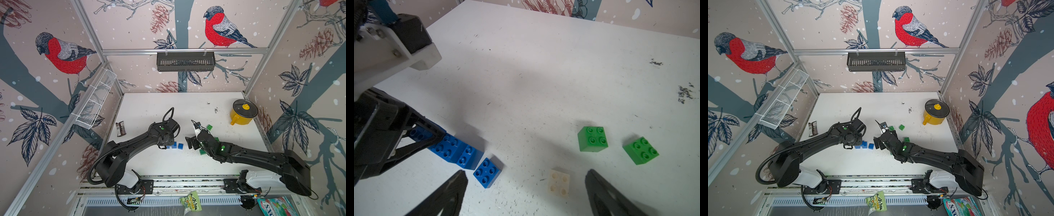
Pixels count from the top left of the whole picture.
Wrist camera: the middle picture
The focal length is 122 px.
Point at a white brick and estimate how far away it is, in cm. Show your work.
Pixel: (559, 184)
Edges: (547, 181), (569, 184)
Span in the image = sqrt((569 - 547)**2 + (184 - 181)**2) = 22 px
Real span ~ 3.2 cm
Depth = focal length * real span / span in the image = 122 * 3.2 / 22 = 17.7 cm
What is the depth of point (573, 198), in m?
0.193
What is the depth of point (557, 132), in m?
0.245
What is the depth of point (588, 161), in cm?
21.7
